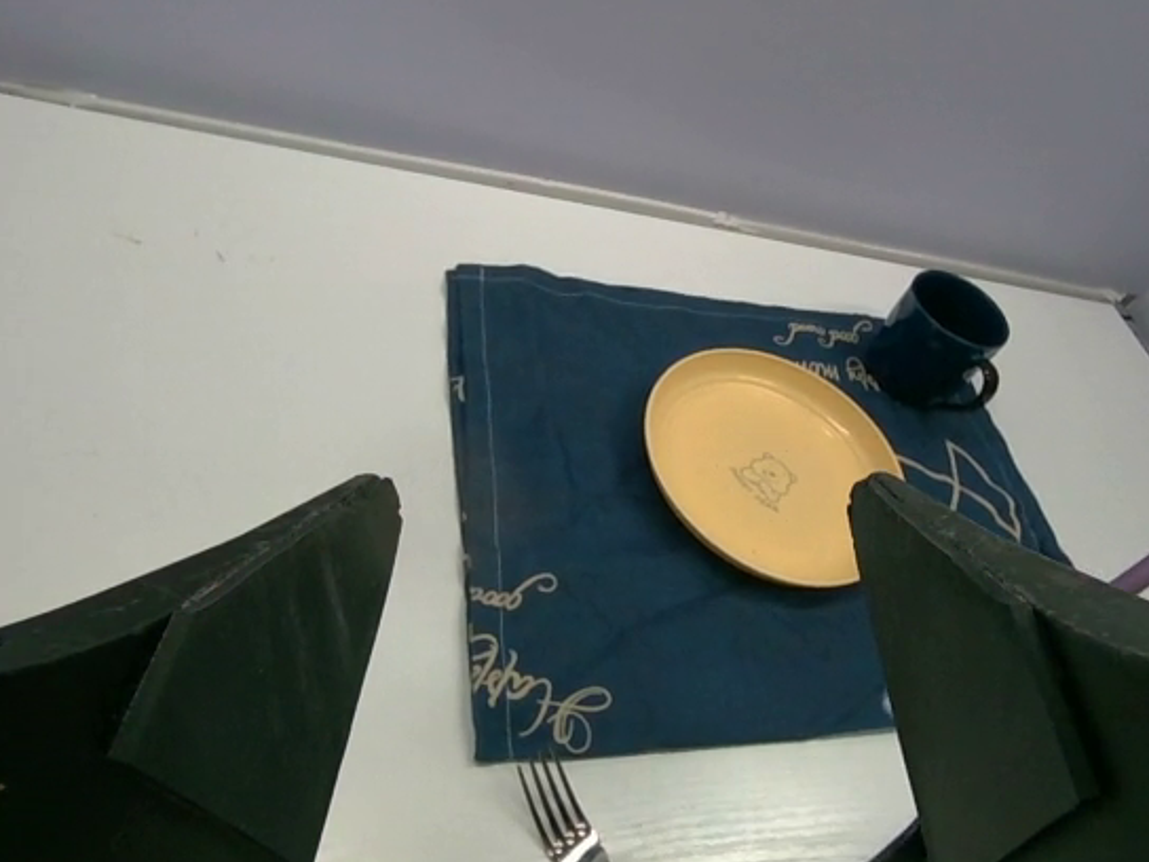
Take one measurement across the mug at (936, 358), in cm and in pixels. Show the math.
Real size ≈ 11.4 cm
Endpoints: (902, 403), (985, 294)
Size in pixels = √((985 − 902)² + (403 − 294)²) = 137 px
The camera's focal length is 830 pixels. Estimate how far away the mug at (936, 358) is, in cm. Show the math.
Distance from the camera = focal length × real size ÷ size in pixels = 830 × 11.4 ÷ 137 = 69.1 cm
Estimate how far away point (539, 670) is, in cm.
43.3
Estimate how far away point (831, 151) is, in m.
0.77
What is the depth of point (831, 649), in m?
0.51
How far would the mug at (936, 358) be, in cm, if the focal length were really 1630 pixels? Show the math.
Distance from the camera = focal length × real size ÷ size in pixels = 1630 × 11.4 ÷ 137 = 135.6 cm
